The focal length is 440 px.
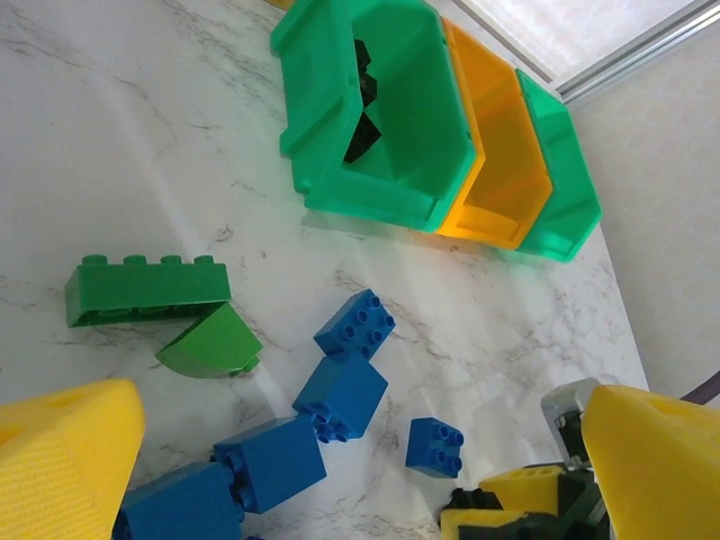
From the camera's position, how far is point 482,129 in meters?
0.46

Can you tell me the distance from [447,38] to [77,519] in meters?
0.38

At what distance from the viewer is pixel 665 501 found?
7.5cm

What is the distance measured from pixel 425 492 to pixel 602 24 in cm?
76.5

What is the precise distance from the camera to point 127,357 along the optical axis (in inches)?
7.97

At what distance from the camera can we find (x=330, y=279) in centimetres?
29.8

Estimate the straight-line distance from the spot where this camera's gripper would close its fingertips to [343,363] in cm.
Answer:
15.2

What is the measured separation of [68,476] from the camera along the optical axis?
7.0 centimetres

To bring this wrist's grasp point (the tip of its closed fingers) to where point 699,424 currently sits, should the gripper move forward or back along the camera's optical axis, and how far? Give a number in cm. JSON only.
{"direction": "back", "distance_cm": 2.0}

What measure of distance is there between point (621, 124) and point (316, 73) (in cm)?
69.2

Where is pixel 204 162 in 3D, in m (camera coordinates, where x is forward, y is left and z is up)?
(0.263, 0.092, 0.063)

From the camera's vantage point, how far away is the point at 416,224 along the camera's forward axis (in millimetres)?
330

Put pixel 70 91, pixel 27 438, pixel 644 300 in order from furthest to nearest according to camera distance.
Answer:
pixel 644 300 → pixel 70 91 → pixel 27 438

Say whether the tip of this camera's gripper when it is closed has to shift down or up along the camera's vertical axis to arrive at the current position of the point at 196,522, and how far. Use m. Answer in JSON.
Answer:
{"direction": "down", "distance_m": 0.070}

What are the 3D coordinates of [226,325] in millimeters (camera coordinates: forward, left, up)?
(206, 62, -27)

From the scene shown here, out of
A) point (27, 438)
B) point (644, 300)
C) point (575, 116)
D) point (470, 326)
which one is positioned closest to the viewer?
point (27, 438)

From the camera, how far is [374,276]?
32.6 cm

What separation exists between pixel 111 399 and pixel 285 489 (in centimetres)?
13.9

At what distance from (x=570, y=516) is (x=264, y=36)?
14.67 inches

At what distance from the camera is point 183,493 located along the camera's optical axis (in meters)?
0.17

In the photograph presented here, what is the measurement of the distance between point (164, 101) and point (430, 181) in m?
0.19

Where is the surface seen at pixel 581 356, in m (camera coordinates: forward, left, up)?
(0.513, -0.261, -0.103)

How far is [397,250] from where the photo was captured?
1.160ft

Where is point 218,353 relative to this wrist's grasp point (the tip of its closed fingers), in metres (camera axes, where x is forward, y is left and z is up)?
(0.105, 0.065, -0.009)

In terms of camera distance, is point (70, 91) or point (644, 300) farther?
point (644, 300)

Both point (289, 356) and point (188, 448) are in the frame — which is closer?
point (188, 448)

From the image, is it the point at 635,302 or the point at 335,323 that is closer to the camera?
the point at 335,323
